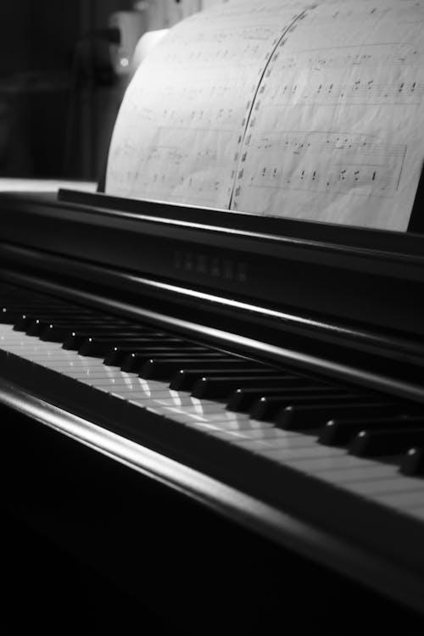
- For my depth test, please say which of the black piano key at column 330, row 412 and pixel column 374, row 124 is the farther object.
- Pixel column 374, row 124
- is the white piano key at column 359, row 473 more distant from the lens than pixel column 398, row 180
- No
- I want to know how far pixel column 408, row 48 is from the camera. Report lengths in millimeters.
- Roughly 1233 mm
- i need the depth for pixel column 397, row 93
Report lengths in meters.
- Roughly 1.210 m
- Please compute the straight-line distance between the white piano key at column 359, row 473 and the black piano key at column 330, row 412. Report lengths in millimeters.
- Roughly 121 mm
